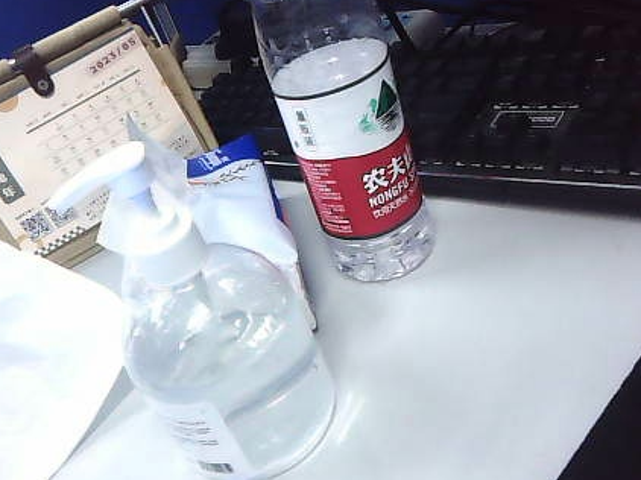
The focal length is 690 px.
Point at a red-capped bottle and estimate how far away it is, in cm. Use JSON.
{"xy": [316, 12], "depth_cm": 32.3}
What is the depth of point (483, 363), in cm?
34.0
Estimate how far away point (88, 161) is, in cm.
53.9
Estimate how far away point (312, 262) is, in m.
0.452
